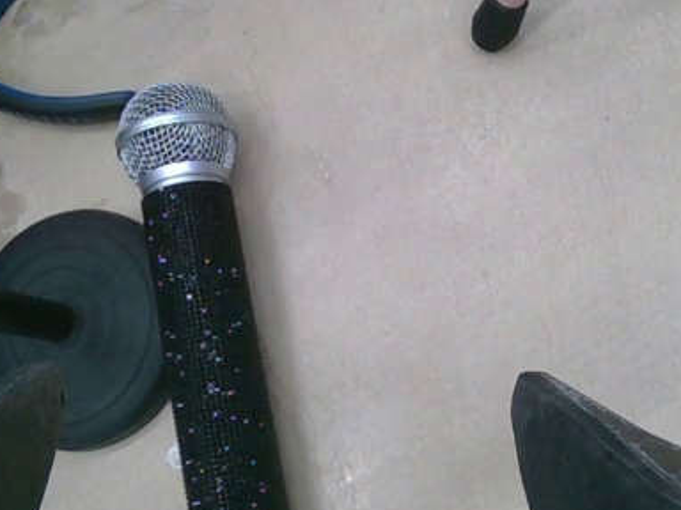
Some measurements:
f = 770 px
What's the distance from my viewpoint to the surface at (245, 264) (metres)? 0.321
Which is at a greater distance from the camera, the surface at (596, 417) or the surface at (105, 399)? surface at (105, 399)
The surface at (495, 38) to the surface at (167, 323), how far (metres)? 0.181
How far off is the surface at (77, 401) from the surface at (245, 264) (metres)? 0.094
